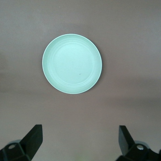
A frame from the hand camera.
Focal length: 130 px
what depth is the green plate at pixel (72, 63) at
Measure in cm. Digits only.
51.1
The point at (8, 109) is further than the point at (66, 64) by how much, in cm? Digits only.
8.6
Please compare the point at (28, 118) and the point at (156, 95) and say which is nearer to the camera.
point at (156, 95)
Estimate depth: the point at (124, 119). Measure in cm. Digits only.
54.2
How far is the point at (68, 52) from where the picture was taken, in cm? Digits only.
50.3
So how far is the green plate at pixel (72, 63) from the point at (124, 119), in cm? Digits only.
32.4
dist the point at (28, 118) to the point at (8, 109), in cm? Digits only.
9.7
